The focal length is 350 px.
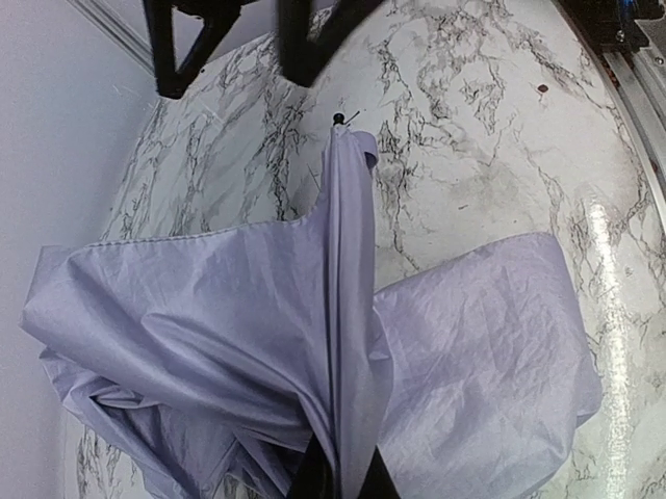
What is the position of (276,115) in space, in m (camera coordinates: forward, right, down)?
(0.393, -0.076, -0.168)

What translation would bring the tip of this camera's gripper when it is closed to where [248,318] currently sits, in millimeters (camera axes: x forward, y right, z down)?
(2, -27, -36)

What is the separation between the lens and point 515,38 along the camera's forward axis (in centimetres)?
28.4

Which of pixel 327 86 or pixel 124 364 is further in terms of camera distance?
pixel 327 86

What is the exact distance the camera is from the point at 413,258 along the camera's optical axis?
0.828ft

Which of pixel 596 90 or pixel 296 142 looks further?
pixel 296 142

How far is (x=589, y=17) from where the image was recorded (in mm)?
249

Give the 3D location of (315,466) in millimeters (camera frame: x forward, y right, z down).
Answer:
(69, -5, 47)

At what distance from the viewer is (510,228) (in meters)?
0.227

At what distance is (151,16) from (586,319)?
309mm

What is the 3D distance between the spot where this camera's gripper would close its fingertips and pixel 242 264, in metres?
0.061

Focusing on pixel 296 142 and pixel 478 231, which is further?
pixel 296 142

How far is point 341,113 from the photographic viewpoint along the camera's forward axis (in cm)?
34.1

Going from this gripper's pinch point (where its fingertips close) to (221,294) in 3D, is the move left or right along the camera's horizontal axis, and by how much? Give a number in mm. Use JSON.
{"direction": "left", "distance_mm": 36}

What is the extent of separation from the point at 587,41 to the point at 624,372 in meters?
0.311

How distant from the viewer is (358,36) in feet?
1.282

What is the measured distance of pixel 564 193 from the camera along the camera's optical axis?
21.6 centimetres

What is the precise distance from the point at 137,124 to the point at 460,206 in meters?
0.666

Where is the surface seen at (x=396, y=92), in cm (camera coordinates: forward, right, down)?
(32.3, 5.8, -16.5)

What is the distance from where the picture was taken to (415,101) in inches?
12.11

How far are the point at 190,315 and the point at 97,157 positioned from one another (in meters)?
0.628

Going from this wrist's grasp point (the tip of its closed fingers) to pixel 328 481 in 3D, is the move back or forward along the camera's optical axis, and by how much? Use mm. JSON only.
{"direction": "back", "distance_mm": 28}

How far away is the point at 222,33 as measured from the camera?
0.177 meters

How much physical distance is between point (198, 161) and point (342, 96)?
0.214 m

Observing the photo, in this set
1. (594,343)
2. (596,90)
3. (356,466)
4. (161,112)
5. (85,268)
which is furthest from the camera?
(161,112)

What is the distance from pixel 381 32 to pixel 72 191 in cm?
55.2

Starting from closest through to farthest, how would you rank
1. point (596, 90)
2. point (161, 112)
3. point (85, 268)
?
point (85, 268)
point (596, 90)
point (161, 112)
